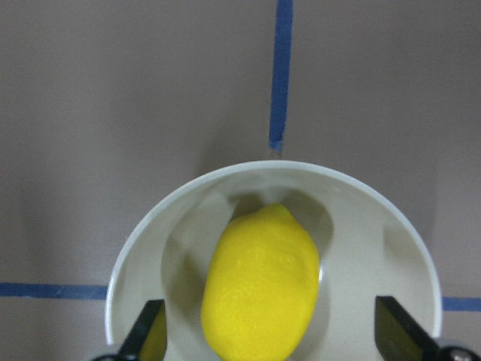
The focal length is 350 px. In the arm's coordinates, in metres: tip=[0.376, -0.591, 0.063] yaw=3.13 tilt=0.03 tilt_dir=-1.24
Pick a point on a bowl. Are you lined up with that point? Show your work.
Bowl: at (373, 253)
Going straight down, the gripper lands at: (266, 300)
Error right in the image ≈ 0.060 m
Error up in the image ≈ 0.013 m
Image right, in the arm's axes = (cos(yaw), sin(yaw)) = (cos(3.13), sin(3.13)) = (-1.000, 0.012)
Image up, in the arm's axes = (-sin(yaw), cos(yaw)) = (-0.012, -1.000)
Move = error right × image right + error up × image up = 0.060 × (-1.000, 0.012) + 0.013 × (-0.012, -1.000) = (-0.060, -0.012) m
Target = tip + move = (0.376, -0.591) + (-0.060, -0.012) = (0.316, -0.603) m
Length of the move = √((-0.060)² + (-0.012)²) = 0.061 m
Lined up (within 0.02 m)? 0.061 ≥ 0.02, so no
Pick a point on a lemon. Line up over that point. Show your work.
Lemon: at (263, 277)
Going straight down, the gripper lands at: (266, 300)
Error right in the image ≈ -0.002 m
Error up in the image ≈ 0.010 m
Image right, in the arm's axes = (cos(yaw), sin(yaw)) = (cos(3.13), sin(3.13)) = (-1.000, 0.012)
Image up, in the arm's axes = (-sin(yaw), cos(yaw)) = (-0.012, -1.000)
Move = error right × image right + error up × image up = -0.002 × (-1.000, 0.012) + 0.010 × (-0.012, -1.000) = (0.002, -0.010) m
Target = tip + move = (0.376, -0.591) + (0.002, -0.010) = (0.378, -0.601) m
Length of the move = √(0.002² + (-0.010)²) = 0.010 m
Lined up to begin with (within 0.02 m)? 0.010 < 0.02, so yes
